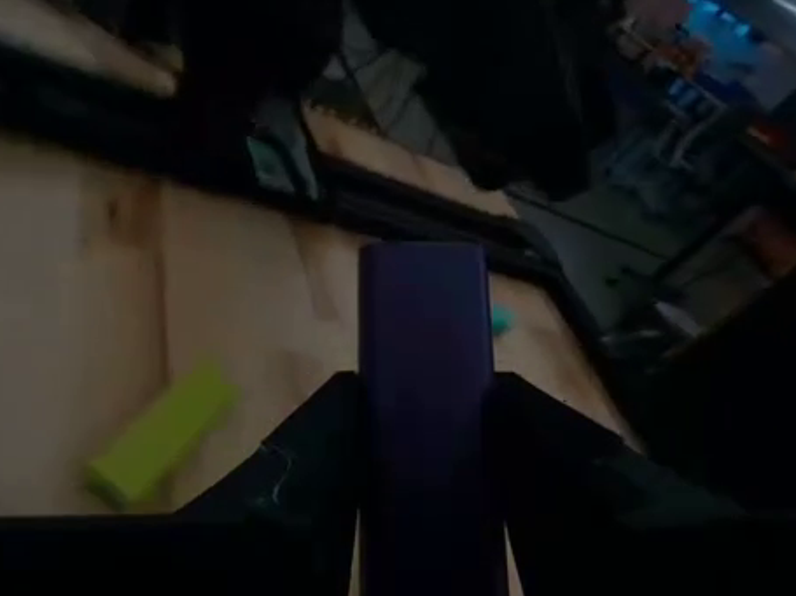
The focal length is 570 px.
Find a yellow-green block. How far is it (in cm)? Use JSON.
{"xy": [160, 437], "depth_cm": 24.0}
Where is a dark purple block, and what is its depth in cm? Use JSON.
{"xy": [431, 523], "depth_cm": 9.2}
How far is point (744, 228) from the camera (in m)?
3.03
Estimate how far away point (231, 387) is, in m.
0.29
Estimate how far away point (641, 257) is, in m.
3.74
